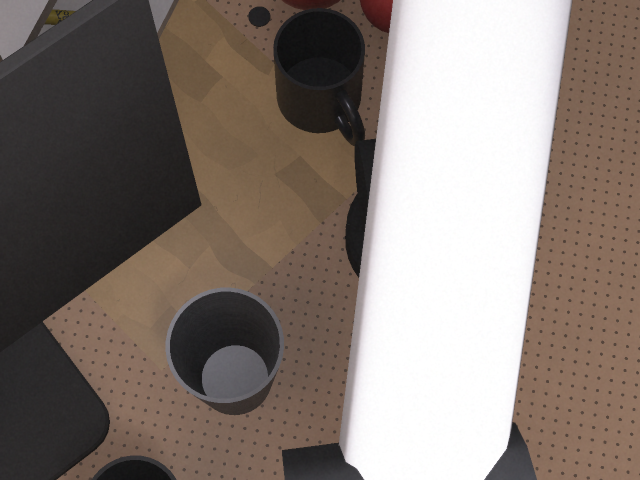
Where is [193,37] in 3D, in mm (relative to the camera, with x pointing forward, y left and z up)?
(1028, 111, 177)

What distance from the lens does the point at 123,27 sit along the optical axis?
0.610m

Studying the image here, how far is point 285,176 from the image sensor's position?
986mm

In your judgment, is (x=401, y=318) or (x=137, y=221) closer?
(x=401, y=318)

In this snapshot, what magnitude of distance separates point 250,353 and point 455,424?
53.0 cm

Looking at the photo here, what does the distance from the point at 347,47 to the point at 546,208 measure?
0.698 ft

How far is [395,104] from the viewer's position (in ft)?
1.362

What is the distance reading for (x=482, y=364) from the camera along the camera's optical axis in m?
0.414

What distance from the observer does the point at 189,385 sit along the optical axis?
0.838m

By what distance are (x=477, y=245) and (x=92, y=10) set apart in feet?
0.884

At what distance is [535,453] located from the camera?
0.912 metres

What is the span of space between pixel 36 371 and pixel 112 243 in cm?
15.5

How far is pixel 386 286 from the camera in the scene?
16.45 inches

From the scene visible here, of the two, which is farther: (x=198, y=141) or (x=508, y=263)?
(x=198, y=141)

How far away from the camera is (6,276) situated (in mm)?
755

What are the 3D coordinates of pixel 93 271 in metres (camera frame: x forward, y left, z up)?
(0.848, 0.163, -0.023)

